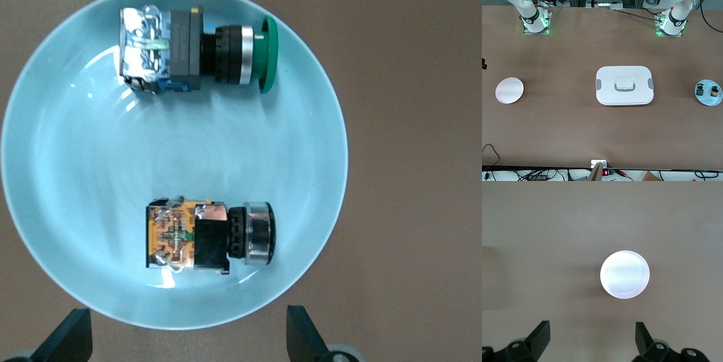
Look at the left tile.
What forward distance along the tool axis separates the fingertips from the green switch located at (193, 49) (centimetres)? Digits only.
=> 0.6
